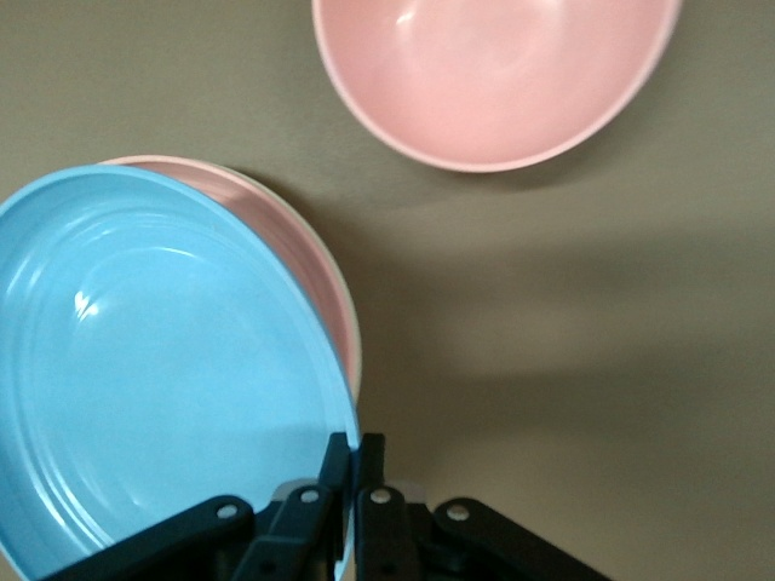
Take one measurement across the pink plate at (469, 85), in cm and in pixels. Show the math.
True size: about 11.6 cm
Opposite edges: (334, 85), (641, 85)
Size in pixels = 641 - 334 = 307 px
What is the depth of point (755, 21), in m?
0.211
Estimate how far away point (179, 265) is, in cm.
16.6
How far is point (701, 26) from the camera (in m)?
0.214
